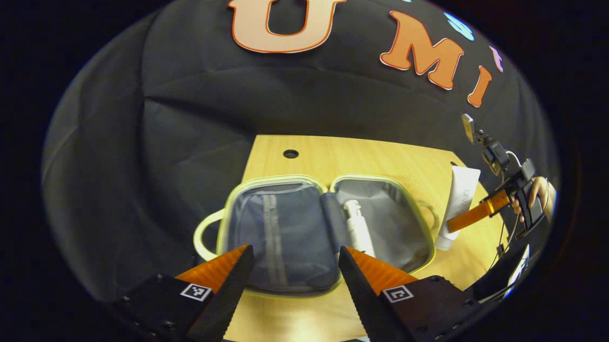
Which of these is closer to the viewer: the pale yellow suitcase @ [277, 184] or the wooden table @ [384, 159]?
The pale yellow suitcase
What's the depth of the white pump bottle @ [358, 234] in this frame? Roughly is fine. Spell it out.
Thirty-three centimetres
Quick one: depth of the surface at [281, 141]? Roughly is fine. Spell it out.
Sixty-eight centimetres
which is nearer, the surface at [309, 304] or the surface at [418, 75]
The surface at [309, 304]
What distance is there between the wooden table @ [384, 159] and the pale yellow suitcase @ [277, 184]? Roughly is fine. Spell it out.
Forty-seven centimetres
